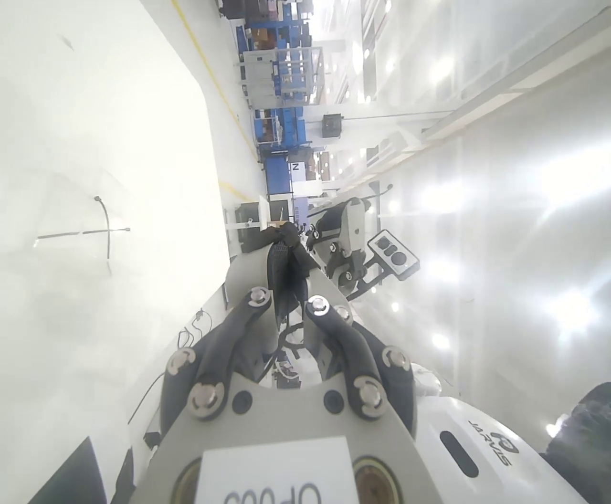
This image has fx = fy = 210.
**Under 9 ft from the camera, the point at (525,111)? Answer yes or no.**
No

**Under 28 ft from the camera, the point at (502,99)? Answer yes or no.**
Yes

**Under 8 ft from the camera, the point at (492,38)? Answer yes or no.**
No

